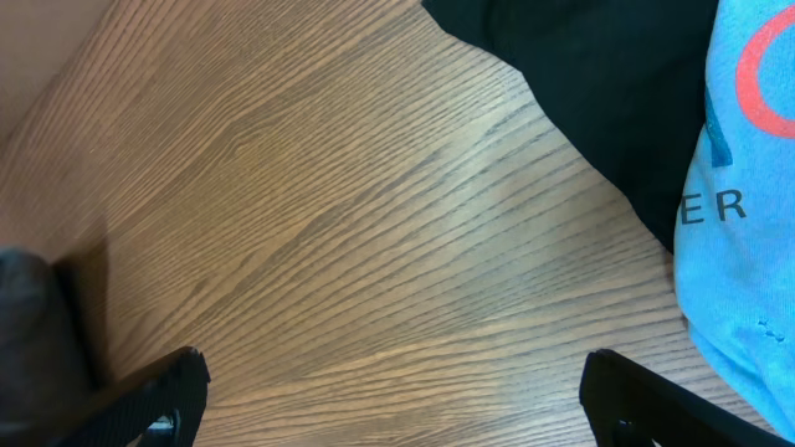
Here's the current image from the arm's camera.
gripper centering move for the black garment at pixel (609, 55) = right by 4.2 in, then up by 2.5 in
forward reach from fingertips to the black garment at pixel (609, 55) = 5.7 in
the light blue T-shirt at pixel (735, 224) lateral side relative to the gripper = right
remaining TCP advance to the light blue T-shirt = 3.8 in
